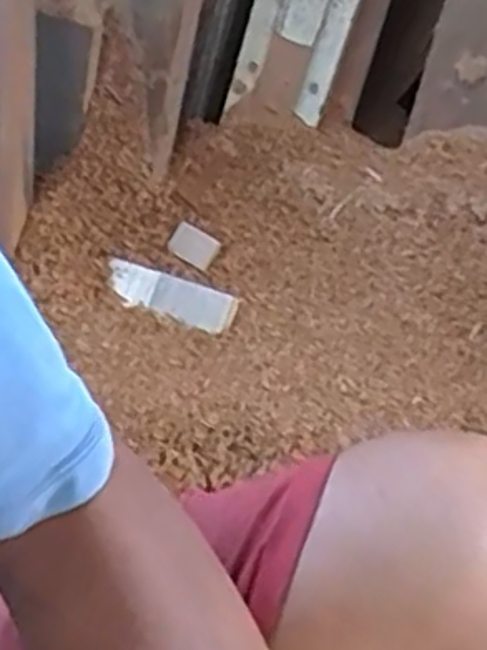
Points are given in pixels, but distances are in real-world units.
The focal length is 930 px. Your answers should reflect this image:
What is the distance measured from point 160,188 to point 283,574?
2.057 feet

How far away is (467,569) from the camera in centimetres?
42.1

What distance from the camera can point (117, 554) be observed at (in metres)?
0.37

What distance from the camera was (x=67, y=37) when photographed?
0.89 meters

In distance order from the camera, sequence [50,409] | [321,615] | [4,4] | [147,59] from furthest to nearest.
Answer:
1. [147,59]
2. [4,4]
3. [321,615]
4. [50,409]

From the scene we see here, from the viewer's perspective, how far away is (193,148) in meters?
1.00

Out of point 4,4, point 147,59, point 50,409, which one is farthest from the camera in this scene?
point 147,59

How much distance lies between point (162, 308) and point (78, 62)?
0.26 meters

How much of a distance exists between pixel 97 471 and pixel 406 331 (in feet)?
2.02

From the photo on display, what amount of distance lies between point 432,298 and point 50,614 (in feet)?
2.14

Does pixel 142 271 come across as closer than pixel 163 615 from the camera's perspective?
No

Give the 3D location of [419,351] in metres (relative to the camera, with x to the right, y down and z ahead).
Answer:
(0.174, 0.025, 0.941)

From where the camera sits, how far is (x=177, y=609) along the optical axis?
14.44 inches

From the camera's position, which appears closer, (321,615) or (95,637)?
(95,637)

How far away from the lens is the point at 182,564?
38.0 centimetres

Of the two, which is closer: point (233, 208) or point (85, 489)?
point (85, 489)

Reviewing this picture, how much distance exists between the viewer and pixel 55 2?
0.89 m

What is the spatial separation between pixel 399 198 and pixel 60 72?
1.217 ft

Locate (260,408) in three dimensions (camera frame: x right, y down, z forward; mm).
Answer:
(15, 78, 894)

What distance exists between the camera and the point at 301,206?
0.98 m

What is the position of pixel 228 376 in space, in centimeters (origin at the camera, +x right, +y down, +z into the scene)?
(-1.5, 4.9, 91.2)

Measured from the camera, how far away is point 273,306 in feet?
3.15

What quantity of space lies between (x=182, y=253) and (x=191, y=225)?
0.03 meters
